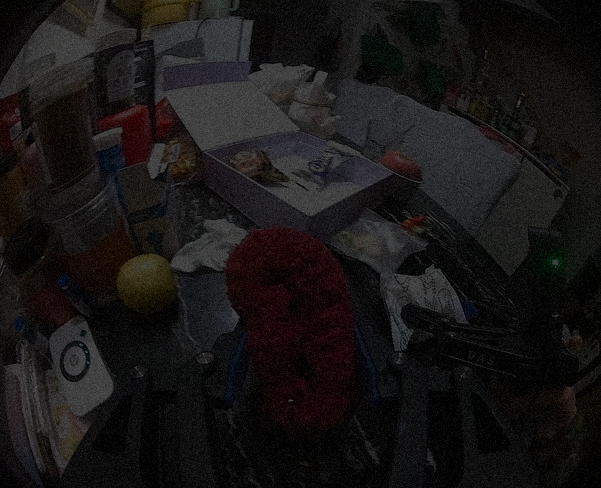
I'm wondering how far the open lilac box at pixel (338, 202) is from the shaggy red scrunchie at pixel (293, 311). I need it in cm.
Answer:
18.2 cm
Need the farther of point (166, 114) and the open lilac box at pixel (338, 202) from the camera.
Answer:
point (166, 114)
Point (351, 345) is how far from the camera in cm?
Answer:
9.3 cm
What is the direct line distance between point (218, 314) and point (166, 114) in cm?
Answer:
41.0 cm
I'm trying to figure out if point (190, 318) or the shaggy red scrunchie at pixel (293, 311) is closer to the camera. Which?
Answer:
the shaggy red scrunchie at pixel (293, 311)
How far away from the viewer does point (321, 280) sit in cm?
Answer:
10.1 cm
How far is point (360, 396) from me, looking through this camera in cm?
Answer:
8.8 cm
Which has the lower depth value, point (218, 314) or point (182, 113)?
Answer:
point (218, 314)
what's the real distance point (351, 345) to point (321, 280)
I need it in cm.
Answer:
3.2 cm
